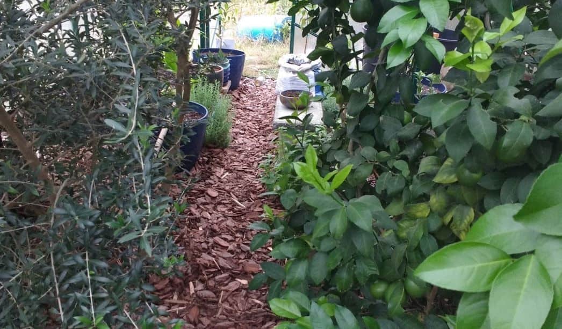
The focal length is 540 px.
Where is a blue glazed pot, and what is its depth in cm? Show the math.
Location: (194, 136)
Edges: (187, 170), (200, 104)
Size in pixels = √((200 − 187)² + (170 − 104)²) = 67 px
True size ≈ 36.6 cm
Depth = focal length × true size ÷ size in pixels = 540 × 36.6 ÷ 67 = 295.0 cm
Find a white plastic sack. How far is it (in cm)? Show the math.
Location: (292, 73)
Edges: (275, 86), (319, 60)
Size in pixels = √((319 − 275)² + (86 − 60)²) = 51 px
True size ≈ 41.4 cm
Depth = focal length × true size ÷ size in pixels = 540 × 41.4 ÷ 51 = 438.4 cm
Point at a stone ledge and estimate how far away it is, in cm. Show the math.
Location: (289, 111)
Edges: (273, 117), (322, 112)
Size in pixels = √((322 − 273)² + (117 − 112)²) = 49 px
True size ≈ 35.2 cm
Depth = focal length × true size ÷ size in pixels = 540 × 35.2 ÷ 49 = 387.9 cm
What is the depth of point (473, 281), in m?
1.157
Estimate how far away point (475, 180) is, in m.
1.464
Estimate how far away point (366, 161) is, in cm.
173.0
